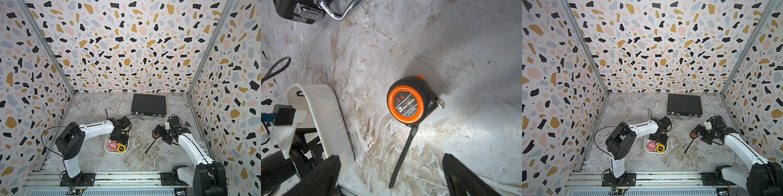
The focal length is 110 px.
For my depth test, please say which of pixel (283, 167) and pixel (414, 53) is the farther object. Pixel (283, 167)
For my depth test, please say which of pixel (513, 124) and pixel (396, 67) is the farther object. Pixel (396, 67)
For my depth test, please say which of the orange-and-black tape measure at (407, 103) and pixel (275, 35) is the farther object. Pixel (275, 35)
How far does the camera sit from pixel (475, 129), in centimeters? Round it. 13 cm
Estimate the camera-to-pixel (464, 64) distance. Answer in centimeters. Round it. 12 cm
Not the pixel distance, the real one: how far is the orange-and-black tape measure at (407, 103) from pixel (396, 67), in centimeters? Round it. 6 cm
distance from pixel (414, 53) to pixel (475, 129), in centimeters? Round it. 11 cm
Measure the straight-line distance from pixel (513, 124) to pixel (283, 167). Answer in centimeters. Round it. 35 cm
